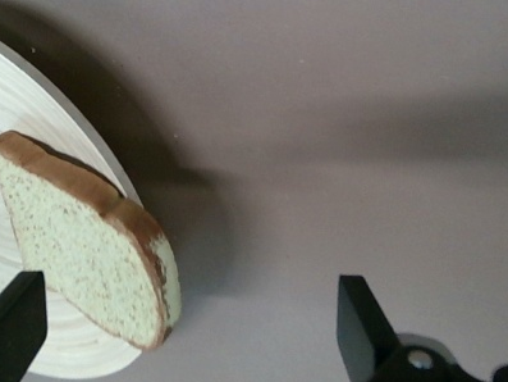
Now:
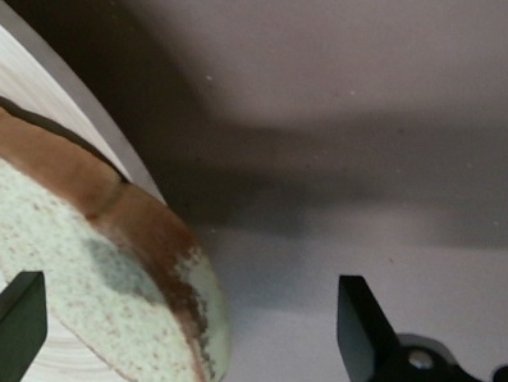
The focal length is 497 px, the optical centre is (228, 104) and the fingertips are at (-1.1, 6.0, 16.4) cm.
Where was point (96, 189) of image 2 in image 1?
[106, 199]
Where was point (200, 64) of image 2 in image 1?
[170, 128]
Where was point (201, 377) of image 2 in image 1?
[161, 316]
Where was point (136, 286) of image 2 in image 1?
[125, 257]
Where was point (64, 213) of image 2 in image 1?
[85, 213]
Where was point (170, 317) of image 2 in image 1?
[145, 275]
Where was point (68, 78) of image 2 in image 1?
[91, 131]
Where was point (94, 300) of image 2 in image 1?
[96, 273]
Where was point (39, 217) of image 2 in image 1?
[66, 218]
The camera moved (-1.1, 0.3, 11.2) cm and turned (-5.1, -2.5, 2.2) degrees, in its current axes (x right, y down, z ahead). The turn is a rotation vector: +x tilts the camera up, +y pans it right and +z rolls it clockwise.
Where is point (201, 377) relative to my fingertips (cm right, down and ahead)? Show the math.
Match in image 1: (161, 316)
Lens distortion: small
Without the rotation = (161, 316) rotated by (5.1, 2.5, -2.2) degrees = (192, 267)
Shift in y = 267 - 377 = -110 px
Pixels from centre = 267 - 104 = 163 px
Depth = (focal length * move down - pixels from centre * move ahead) / shift = (497 * 0.3 - 163 * 11.2) / (-110) = (149.1 - 1825.6) / (-110) = -1676.5 / (-110) = 15.2 cm
Right of the camera = (x - centre x) * depth / focal length = (201 - 228) * 15.2 / 497 = -0.8 cm
Down from the camera = (y - centre y) * depth / focal length = (377 - 104) * 15.2 / 497 = 8.3 cm
From the fingertips = (right, down, depth) - fingertips = (-0.8, 8.3, 15.2) - (-1.1, 6.0, 16.4) = (0.3, 2.3, -1.2) cm
If I closed now, would that point be between the fingertips? no
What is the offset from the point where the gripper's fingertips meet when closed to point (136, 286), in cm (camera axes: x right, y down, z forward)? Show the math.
Match in image 1: (125, 257)
Lens distortion: small
Without the rotation = (125, 257) rotated by (5.1, 2.5, -2.2) degrees = (154, 212)
Shift in y = 212 - 286 = -74 px
Pixels from centre = 212 - 104 = 108 px
Depth = (focal length * move down - pixels from centre * move ahead) / shift = (497 * 0.3 - 108 * 11.2) / (-74) = (149.1 - 1209.6) / (-74) = -1060.5 / (-74) = 14.3 cm
Right of the camera = (x - centre x) * depth / focal length = (136 - 228) * 14.3 / 497 = -2.6 cm
Down from the camera = (y - centre y) * depth / focal length = (286 - 104) * 14.3 / 497 = 5.2 cm
From the fingertips = (right, down, depth) - fingertips = (-2.6, 5.2, 14.3) - (-1.1, 6.0, 16.4) = (-1.5, -0.8, -2.1) cm
If I closed now, would that point be between the fingertips? yes
